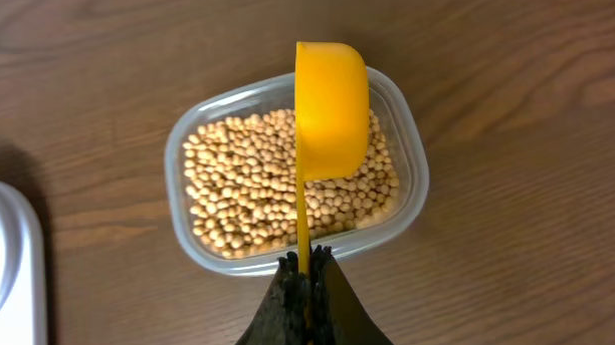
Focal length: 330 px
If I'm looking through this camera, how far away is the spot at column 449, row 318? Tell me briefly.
Maybe 24.0 centimeters.
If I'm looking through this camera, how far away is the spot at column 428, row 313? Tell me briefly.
Maybe 24.2 centimeters.
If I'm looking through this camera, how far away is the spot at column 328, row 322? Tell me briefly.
Maybe 6.3 centimeters.
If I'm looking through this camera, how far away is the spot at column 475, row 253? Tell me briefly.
Maybe 24.7 centimeters.
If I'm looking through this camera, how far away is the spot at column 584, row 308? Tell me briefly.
Maybe 23.2 centimeters.
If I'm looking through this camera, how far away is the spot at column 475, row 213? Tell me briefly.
Maybe 25.4 centimeters.
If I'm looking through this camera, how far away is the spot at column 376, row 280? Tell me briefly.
Somewhere near 25.1 centimeters.
